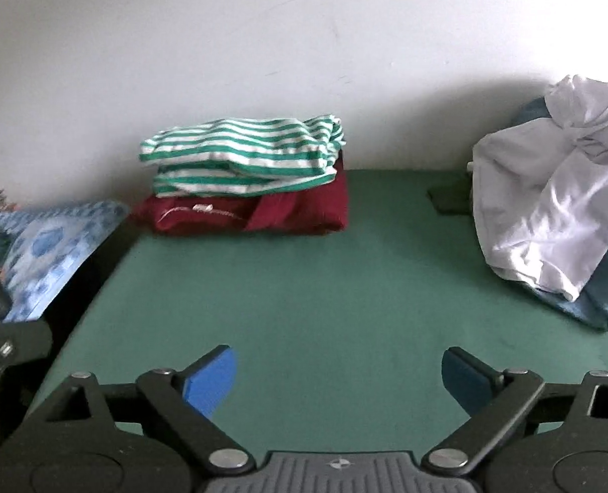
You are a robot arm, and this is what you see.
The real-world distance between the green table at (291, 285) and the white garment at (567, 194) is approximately 33.0 centimeters.
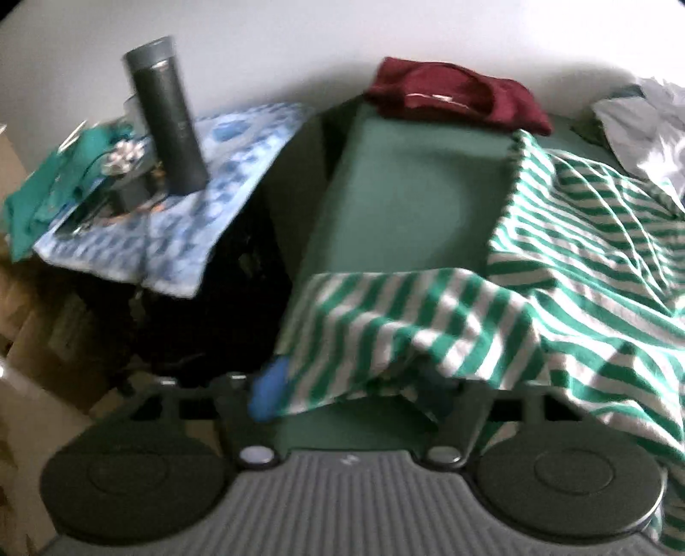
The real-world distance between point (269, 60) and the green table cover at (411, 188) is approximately 47.1 centimeters.
